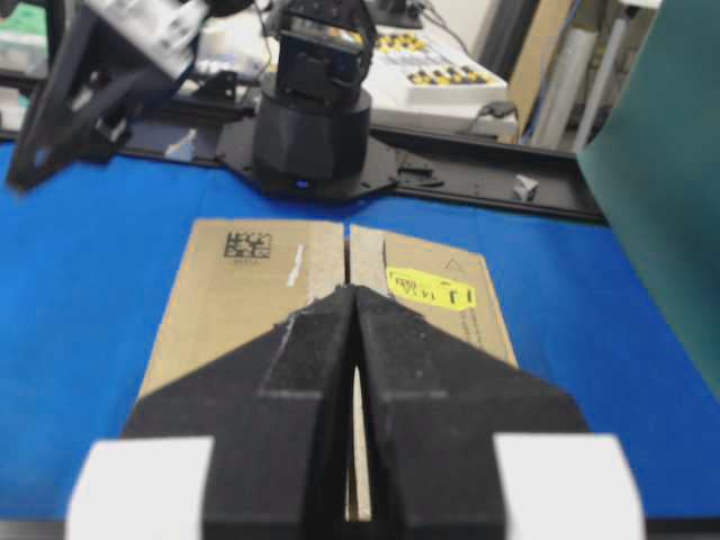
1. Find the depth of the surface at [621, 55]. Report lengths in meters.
2.490 m
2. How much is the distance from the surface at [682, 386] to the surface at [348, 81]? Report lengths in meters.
0.422 m
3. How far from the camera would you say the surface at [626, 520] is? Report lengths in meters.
0.078 m
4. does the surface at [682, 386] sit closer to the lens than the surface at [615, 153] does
Yes
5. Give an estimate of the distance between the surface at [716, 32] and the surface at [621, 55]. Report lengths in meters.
1.966 m
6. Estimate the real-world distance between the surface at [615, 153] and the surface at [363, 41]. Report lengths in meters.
0.346 m
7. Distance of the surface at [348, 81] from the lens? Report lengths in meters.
0.733 m
